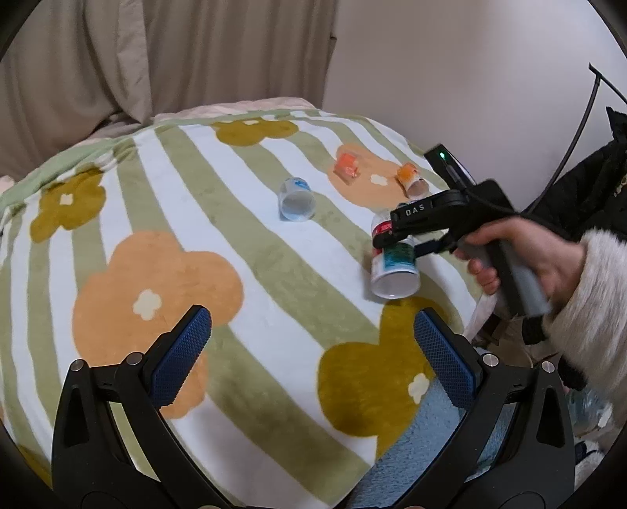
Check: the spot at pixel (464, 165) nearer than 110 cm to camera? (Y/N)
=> Y
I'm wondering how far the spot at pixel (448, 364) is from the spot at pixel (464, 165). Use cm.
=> Roughly 98.5 cm.
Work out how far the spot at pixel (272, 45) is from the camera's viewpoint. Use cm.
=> I'd say 85.9 cm.
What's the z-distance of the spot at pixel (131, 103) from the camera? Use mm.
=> I'd say 482 mm.
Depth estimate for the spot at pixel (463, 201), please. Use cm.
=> Somewhere near 19.7 cm.
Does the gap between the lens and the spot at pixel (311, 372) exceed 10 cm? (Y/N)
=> Y
